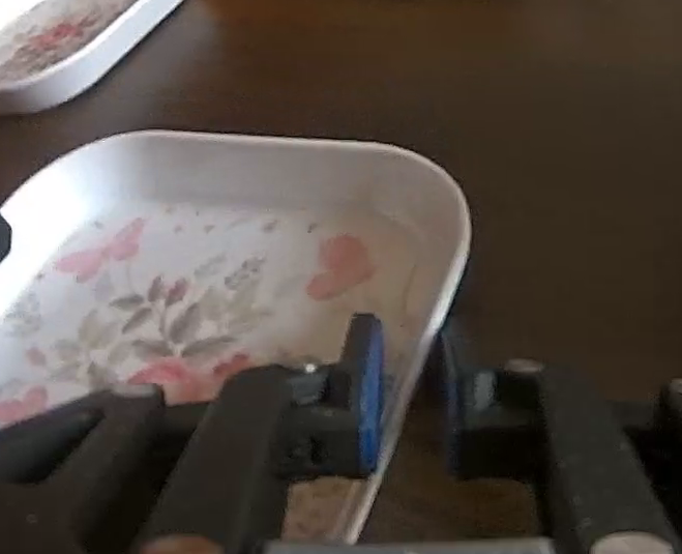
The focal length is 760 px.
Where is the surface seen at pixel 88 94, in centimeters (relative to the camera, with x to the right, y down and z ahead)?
(-11.5, -7.8, 32.3)

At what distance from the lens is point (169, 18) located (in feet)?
1.190

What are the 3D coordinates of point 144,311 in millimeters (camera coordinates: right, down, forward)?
(-47, 9, 177)

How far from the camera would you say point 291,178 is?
7.32 inches

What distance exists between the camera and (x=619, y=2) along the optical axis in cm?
27.2

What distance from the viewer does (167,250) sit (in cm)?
19.0

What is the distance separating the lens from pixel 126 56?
1.121 ft

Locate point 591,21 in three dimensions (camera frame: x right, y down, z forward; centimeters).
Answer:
(9.5, -9.5, 26.6)

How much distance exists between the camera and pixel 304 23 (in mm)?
320

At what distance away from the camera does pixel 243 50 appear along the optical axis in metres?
0.315

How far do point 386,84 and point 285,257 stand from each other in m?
0.114

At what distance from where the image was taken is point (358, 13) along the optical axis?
31.5cm

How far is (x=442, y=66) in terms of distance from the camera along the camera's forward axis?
26.7 cm
